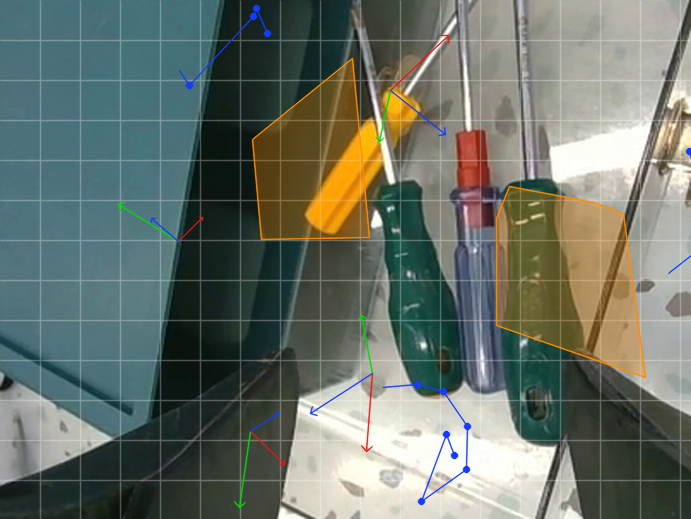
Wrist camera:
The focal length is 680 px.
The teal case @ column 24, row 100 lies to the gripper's left.
